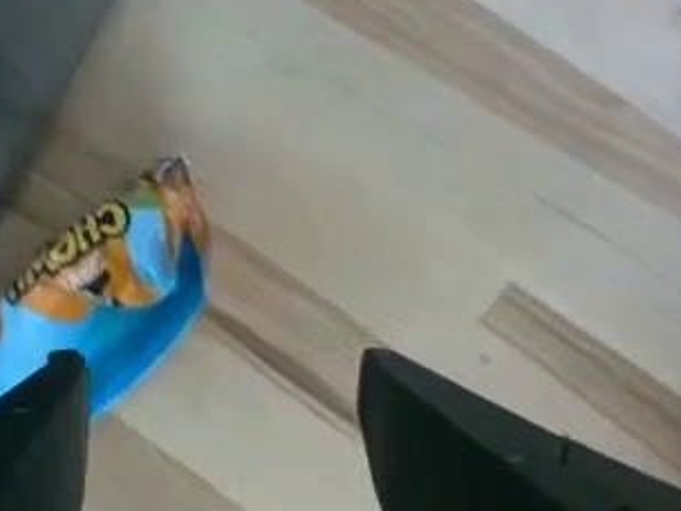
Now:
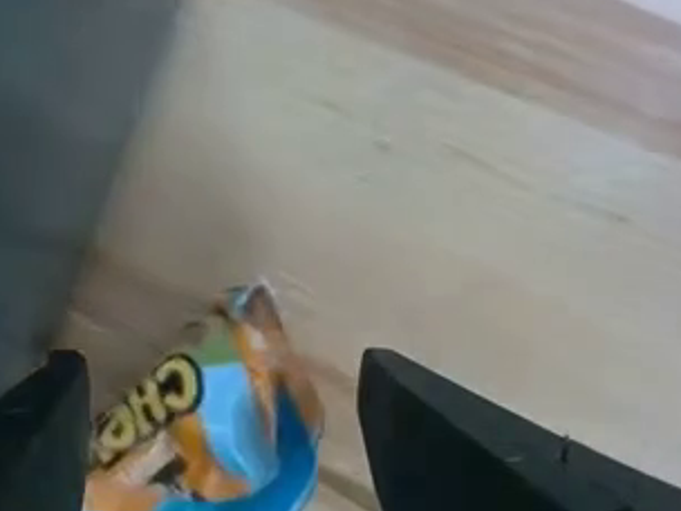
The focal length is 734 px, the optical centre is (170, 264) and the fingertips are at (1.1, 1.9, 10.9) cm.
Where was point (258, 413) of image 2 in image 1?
[167, 244]
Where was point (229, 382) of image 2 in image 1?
[149, 220]
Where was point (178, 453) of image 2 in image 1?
[105, 268]
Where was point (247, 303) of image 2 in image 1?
[168, 169]
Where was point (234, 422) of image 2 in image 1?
[149, 247]
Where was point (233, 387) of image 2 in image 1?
[151, 225]
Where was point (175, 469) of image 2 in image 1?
[102, 281]
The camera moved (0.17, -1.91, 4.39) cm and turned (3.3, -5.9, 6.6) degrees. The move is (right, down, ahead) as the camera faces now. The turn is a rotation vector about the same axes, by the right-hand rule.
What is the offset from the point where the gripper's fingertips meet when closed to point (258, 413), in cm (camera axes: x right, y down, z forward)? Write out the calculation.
Same point in image 1: (167, 244)
Lens distortion: small
With the camera's turn undone = (167, 244) rotated by (-3.3, 5.9, -6.6) degrees = (243, 282)
Disparity in y = 282 - 413 = -131 px
Pixels from centre = 282 - 264 = 18 px
Depth = (focal length · move down - pixels from centre · move ahead) / disparity = (734 · (-1.91) - 18 · 4.39) / (-131) = (-1401.94 - 79.02) / (-131) = -1480.96 / (-131) = 11.3 cm
Right of the camera = (x - centre x) · depth / focal length = (258 - 170) · 11.3 / 734 = 1.4 cm
Down from the camera = (y - centre y) · depth / focal length = (413 - 264) · 11.3 / 734 = 2.3 cm
From the fingertips = (right, down, depth) - fingertips = (1.4, 2.3, 11.3) - (1.1, 1.9, 10.9) = (0.3, 0.4, 0.4) cm
Is that point where the fingertips would close? yes
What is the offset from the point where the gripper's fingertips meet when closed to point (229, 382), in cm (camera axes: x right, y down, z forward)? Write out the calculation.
Same point in image 1: (149, 220)
Lens distortion: small
With the camera's turn undone = (149, 220) rotated by (-3.3, 5.9, -6.6) degrees = (222, 261)
Disparity in y = 261 - 382 = -121 px
Pixels from centre = 261 - 264 = -3 px
Depth = (focal length · move down - pixels from centre · move ahead) / disparity = (734 · (-1.91) - (-3) · 4.39) / (-121) = (-1401.94 - (-13.17)) / (-121) = -1388.77 / (-121) = 11.5 cm
Right of the camera = (x - centre x) · depth / focal length = (229 - 170) · 11.5 / 734 = 0.9 cm
Down from the camera = (y - centre y) · depth / focal length = (382 - 264) · 11.5 / 734 = 1.8 cm
From the fingertips = (right, down, depth) - fingertips = (0.9, 1.8, 11.5) - (1.1, 1.9, 10.9) = (-0.2, -0.1, 0.6) cm
Is that point where the fingertips would close? maybe
